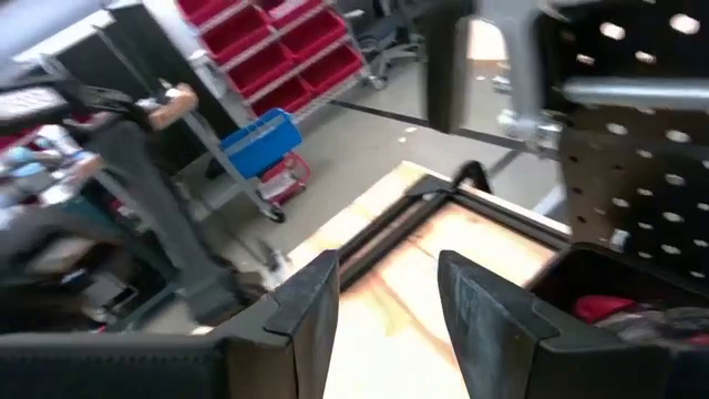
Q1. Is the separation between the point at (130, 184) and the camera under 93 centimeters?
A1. yes

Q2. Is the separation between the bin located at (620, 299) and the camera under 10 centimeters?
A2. no

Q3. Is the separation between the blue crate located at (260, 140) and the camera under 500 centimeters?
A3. yes

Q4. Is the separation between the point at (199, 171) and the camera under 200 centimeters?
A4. no

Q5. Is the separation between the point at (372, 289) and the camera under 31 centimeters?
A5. no

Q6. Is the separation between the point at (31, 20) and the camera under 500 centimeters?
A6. yes

